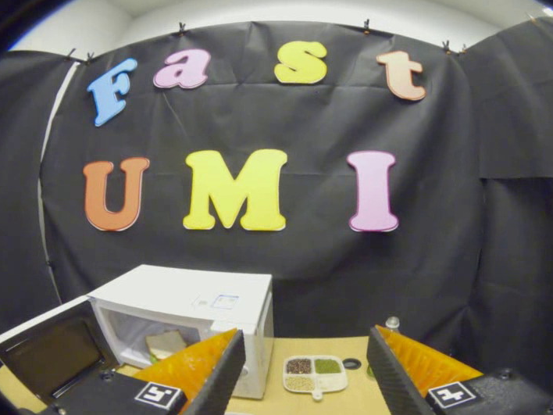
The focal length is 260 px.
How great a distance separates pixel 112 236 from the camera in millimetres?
839

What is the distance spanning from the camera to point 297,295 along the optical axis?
2.689 ft

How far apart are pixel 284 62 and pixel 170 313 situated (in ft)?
3.24

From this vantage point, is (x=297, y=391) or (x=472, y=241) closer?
(x=297, y=391)

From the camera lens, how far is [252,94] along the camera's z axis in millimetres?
833

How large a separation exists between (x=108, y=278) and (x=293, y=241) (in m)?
0.80

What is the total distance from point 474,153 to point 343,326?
3.053 ft

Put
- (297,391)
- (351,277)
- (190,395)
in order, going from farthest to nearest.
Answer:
(351,277) → (297,391) → (190,395)

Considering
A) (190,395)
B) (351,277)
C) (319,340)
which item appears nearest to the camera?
(190,395)

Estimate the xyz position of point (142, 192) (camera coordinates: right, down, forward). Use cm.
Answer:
(-49.8, -7.5, 83.2)

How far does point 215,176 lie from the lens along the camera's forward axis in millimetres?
842

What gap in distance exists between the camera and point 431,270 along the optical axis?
29.88 inches

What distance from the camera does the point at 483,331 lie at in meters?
0.59

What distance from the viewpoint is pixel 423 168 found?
2.527ft

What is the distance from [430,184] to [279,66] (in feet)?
2.46

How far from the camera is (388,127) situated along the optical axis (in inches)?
31.28

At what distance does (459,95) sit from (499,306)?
97.2 cm

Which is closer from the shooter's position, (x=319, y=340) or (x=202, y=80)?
(x=319, y=340)

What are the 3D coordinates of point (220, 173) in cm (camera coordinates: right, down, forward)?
(-19.3, -13.4, 84.2)

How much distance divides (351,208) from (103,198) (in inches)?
37.68

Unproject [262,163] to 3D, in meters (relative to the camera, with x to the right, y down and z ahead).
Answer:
(-0.048, -0.170, 0.842)

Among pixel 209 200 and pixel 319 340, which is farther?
pixel 209 200

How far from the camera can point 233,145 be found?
2.774 feet
